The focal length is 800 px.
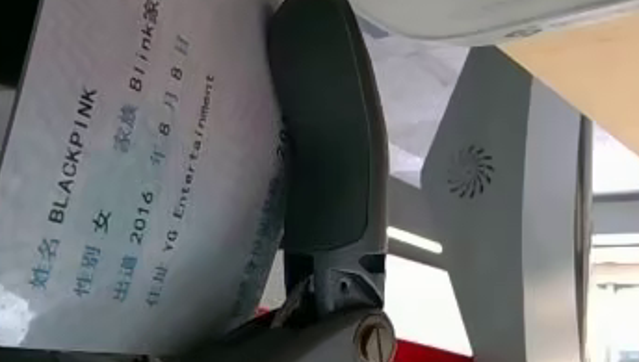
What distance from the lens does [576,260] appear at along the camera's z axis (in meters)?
1.416

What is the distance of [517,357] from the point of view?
119.6 cm

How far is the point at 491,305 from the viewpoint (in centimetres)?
123.9

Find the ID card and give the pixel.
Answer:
(142, 51)

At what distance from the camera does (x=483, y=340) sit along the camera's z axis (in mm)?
1232

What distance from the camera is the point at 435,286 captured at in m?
3.509

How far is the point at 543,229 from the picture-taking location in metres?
1.304

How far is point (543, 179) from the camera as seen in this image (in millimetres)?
1319

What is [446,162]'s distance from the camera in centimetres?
134.6
